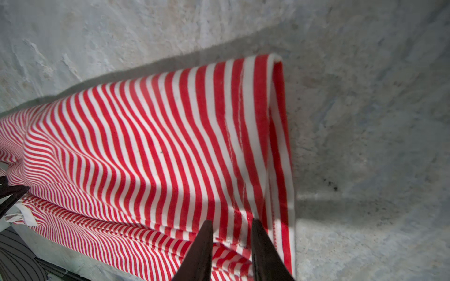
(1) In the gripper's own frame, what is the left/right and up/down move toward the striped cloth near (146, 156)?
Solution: left by 57 millimetres, then up by 27 millimetres
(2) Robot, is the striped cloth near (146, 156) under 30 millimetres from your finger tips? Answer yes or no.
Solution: no
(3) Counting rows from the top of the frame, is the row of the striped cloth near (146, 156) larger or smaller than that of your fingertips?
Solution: smaller
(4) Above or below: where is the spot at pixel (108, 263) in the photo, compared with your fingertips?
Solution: below
